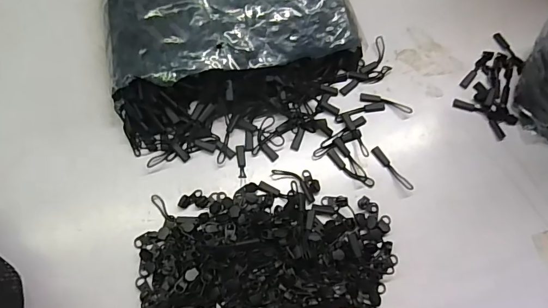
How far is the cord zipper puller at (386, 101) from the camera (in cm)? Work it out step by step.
Edge pixels: (359, 95), (412, 109)
True size ~ 6.3 cm
Size in pixels = sqrt((412 - 359)**2 + (109 - 95)**2) = 55 px
Focal length ~ 400 px
Depth = focal length * true size / size in pixels = 400 * 6.3 / 55 = 45.8 cm
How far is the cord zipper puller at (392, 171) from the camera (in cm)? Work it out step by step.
Edge pixels: (373, 148), (411, 190)
True size ~ 6.1 cm
Size in pixels = sqrt((411 - 373)**2 + (190 - 148)**2) = 57 px
Depth = focal length * true size / size in pixels = 400 * 6.1 / 57 = 42.8 cm
